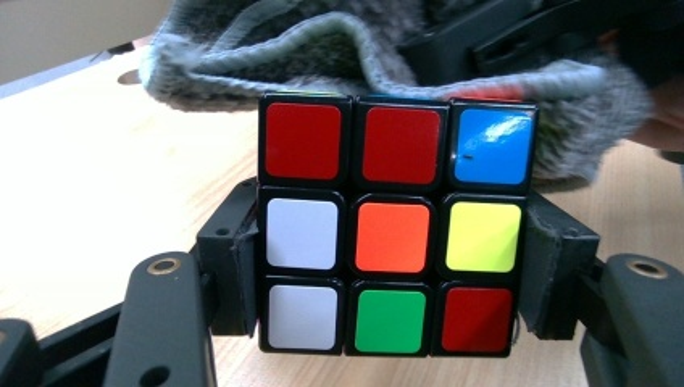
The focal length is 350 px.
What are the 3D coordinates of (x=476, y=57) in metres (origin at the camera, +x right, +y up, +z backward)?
(0.040, 0.041, -0.104)

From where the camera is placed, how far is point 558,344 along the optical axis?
16.0cm

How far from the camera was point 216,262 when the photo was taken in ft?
0.242

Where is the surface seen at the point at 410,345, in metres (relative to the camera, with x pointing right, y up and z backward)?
(0.017, -0.038, -0.086)

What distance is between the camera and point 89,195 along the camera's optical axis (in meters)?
0.251

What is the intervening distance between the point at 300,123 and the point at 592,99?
85mm

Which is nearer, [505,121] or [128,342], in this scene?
[128,342]

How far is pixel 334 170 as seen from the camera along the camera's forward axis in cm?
8.0

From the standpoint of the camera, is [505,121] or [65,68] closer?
[505,121]

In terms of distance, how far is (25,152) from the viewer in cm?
29.5

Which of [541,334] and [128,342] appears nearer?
[128,342]

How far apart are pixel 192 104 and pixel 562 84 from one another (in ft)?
0.349

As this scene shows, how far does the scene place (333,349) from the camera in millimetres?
87

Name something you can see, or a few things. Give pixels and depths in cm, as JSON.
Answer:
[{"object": "cube", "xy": [391, 234], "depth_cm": 8.2}, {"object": "cloth", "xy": [339, 49], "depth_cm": 10.1}]

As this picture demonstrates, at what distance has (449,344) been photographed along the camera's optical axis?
8.5 centimetres

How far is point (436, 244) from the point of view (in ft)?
0.270

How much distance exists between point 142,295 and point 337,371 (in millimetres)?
116

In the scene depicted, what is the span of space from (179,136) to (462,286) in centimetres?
28.9
